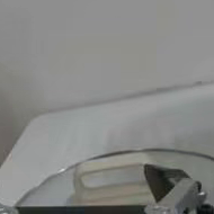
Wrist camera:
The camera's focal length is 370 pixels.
Of the surface at (63, 176) and the surface at (1, 117), the more distant from the viewpoint is the surface at (1, 117).
The picture puts the surface at (158, 38) at a depth of twenty-nine inches.
The surface at (11, 24) has a depth from the camera of twenty-nine inches.
As the crow flies, the surface at (105, 70) to the surface at (11, 24) is eight inches.
The distance between the camera and the surface at (127, 35) comes out to twenty-nine inches.
The actual distance between the surface at (1, 117) and the surface at (158, 38) is close to fifteen inches.
As far as I can tell, the surface at (105, 70) is thirty inches from the camera.
As far as I can tell, the surface at (151, 41) is twenty-nine inches from the camera.
